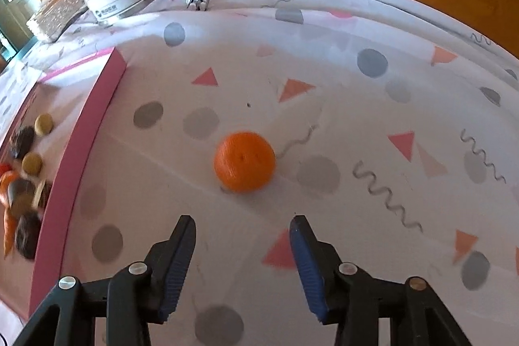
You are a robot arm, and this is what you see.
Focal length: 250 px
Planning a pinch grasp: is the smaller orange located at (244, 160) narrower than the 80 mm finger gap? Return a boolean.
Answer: True
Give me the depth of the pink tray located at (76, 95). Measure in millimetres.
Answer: 265
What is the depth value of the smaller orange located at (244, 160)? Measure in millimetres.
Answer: 146
